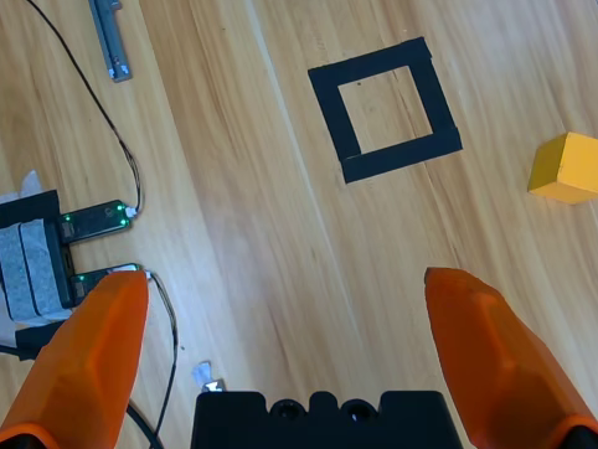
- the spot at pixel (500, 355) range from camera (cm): 10.4
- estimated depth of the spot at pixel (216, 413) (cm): 7.7
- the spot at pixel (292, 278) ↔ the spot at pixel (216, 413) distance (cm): 31.3
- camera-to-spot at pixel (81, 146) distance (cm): 39.4
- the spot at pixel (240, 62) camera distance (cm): 41.4
